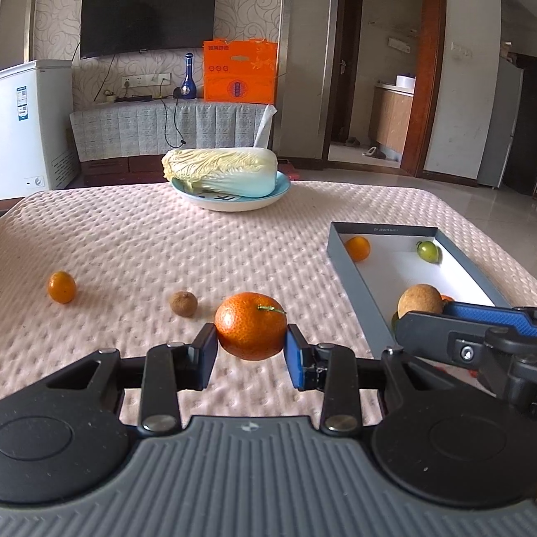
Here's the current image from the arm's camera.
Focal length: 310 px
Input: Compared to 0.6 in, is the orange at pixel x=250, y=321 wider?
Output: Yes.
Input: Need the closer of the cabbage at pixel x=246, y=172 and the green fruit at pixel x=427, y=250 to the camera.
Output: green fruit
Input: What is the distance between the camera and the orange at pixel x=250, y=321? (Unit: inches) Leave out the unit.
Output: 6
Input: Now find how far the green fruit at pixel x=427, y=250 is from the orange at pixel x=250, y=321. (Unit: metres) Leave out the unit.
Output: 0.34
